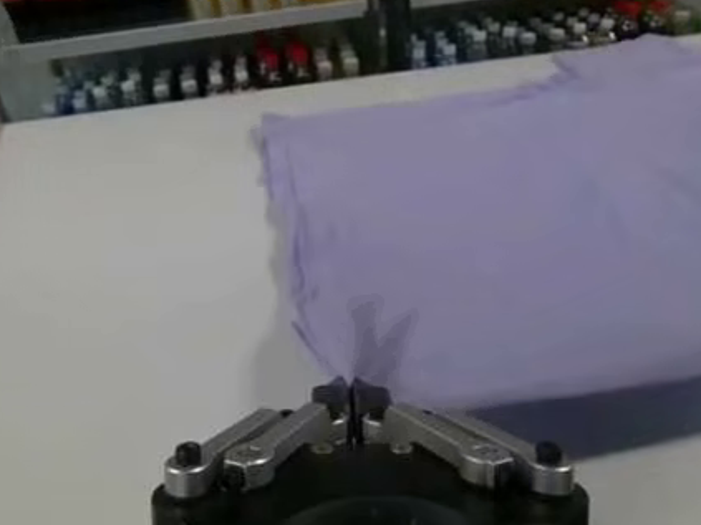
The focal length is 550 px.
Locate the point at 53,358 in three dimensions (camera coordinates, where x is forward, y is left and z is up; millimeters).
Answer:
(329, 186, -60)

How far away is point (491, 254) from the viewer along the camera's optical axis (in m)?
0.371

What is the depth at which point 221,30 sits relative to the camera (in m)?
1.331

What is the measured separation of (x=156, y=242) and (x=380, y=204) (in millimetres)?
178

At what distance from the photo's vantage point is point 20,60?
1.306 m

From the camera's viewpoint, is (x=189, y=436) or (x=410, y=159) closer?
(x=189, y=436)

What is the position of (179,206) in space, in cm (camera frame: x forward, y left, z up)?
(46.3, 14.8, 4.8)

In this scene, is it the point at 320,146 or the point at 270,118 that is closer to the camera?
the point at 320,146

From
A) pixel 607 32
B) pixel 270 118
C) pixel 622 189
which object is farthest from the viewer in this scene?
pixel 607 32

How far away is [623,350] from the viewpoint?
0.983 feet

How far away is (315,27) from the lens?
1.594m

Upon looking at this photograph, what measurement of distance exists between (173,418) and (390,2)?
48.53 inches

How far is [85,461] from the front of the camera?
271 mm

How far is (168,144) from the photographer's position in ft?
1.838

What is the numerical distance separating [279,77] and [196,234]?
3.680 feet

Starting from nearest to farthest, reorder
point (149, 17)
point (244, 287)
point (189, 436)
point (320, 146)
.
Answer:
point (189, 436) < point (244, 287) < point (320, 146) < point (149, 17)

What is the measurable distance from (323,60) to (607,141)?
1127 millimetres

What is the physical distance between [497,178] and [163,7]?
46.71 inches

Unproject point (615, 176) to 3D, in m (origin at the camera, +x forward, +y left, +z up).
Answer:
(0.441, -0.207, 0.068)

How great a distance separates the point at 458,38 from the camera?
1551 millimetres

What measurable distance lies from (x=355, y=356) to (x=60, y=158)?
0.429 m

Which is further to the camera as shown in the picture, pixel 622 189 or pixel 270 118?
pixel 270 118

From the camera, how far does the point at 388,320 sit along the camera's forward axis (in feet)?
1.060
